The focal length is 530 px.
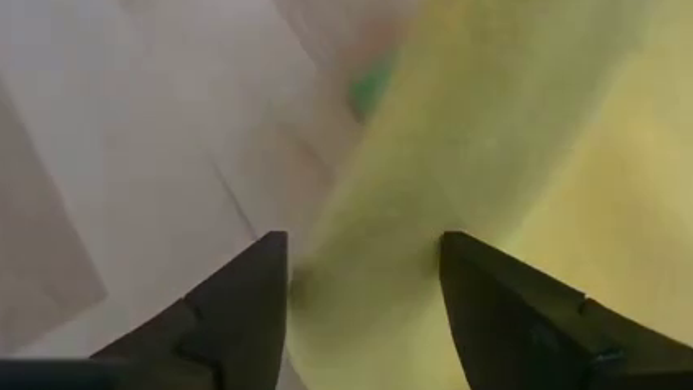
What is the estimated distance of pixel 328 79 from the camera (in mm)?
166

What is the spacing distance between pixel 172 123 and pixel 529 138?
10.1 centimetres

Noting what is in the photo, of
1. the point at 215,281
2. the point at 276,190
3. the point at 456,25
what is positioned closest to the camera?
the point at 215,281

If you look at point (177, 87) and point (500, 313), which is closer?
point (500, 313)

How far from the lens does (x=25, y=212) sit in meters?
0.148

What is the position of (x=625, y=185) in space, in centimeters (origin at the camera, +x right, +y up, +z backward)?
(8.0, 0.3, -15.9)

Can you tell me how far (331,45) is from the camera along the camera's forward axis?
16.9cm

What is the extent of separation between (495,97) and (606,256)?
2.81 inches

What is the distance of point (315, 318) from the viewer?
0.380 ft

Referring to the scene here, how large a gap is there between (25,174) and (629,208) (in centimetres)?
17.6

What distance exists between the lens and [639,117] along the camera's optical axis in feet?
0.534

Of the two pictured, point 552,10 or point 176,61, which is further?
point 176,61

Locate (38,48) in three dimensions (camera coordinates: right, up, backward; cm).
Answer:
(-9.8, 4.6, -16.0)

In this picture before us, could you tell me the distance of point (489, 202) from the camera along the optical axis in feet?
0.392

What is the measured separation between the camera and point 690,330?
0.497 feet

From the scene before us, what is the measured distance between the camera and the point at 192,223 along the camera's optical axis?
0.152 metres

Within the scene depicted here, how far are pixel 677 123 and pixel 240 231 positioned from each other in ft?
0.438

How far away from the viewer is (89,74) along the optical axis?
0.523 feet

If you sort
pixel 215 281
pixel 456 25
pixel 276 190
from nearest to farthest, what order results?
1. pixel 215 281
2. pixel 456 25
3. pixel 276 190

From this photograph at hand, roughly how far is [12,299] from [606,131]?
176 mm

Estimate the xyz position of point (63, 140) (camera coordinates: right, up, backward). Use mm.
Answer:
(-85, 16, -154)

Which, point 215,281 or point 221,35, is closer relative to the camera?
point 215,281
